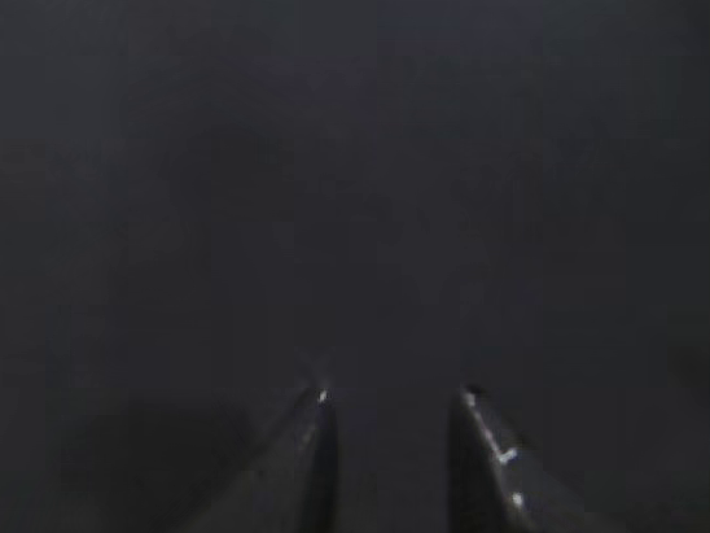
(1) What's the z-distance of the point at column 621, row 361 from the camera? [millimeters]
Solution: 278mm
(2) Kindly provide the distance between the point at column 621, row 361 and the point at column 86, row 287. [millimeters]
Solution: 250mm
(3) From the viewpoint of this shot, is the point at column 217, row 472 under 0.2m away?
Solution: nope
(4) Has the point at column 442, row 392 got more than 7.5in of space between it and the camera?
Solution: yep
